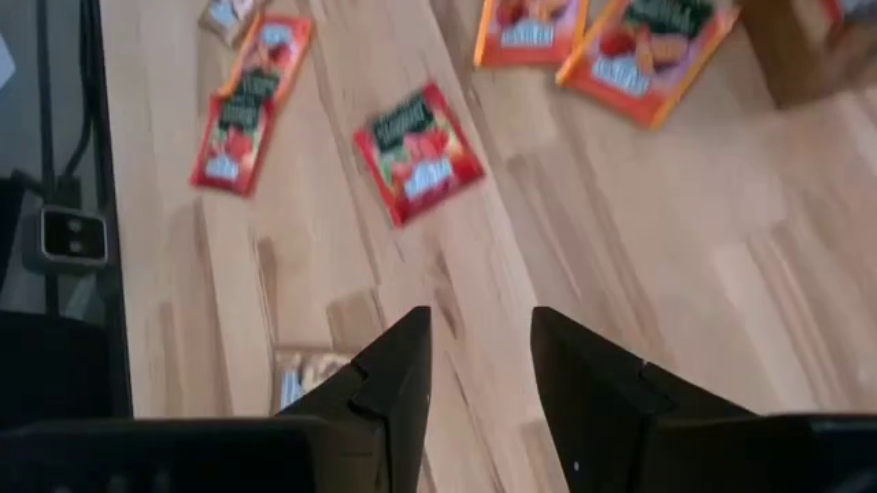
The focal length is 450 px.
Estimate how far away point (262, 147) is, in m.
0.333
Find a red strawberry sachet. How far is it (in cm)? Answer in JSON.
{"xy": [413, 144], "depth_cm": 28.4}
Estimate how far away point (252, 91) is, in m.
0.343
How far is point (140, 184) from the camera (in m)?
0.376
